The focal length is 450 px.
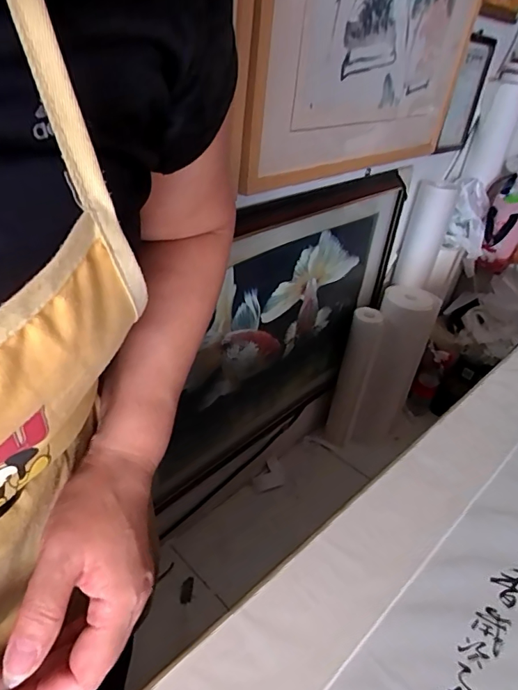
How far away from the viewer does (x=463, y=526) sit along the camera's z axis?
0.350 metres

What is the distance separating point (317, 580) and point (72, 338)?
0.252 meters

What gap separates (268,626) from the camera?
0.284 m

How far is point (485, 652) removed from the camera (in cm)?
28.6

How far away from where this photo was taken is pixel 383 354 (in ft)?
4.480

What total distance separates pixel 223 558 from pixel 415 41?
1323 mm

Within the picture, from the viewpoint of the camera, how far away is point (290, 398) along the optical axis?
1.443 metres

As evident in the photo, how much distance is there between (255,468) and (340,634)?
116.2 centimetres

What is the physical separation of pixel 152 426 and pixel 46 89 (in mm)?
216

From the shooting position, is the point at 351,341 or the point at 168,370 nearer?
the point at 168,370

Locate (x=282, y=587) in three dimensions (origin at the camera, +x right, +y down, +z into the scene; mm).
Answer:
(16, 164, 305)

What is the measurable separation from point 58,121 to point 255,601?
0.958 feet

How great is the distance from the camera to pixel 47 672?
0.237 meters

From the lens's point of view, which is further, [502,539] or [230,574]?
[230,574]

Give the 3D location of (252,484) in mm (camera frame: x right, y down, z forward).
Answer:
(-20, 432, 1397)

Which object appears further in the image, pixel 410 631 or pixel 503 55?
pixel 503 55

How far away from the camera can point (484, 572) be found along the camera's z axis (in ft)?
1.068

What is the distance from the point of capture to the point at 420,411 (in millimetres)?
1882

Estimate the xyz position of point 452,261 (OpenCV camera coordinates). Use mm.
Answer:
(643, -279, 1503)

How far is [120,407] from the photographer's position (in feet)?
0.971

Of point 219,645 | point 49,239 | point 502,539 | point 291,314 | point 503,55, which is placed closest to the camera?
point 49,239

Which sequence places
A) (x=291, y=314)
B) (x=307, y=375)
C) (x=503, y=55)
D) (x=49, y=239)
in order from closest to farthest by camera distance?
(x=49, y=239) < (x=291, y=314) < (x=307, y=375) < (x=503, y=55)

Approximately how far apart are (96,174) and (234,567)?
3.985ft
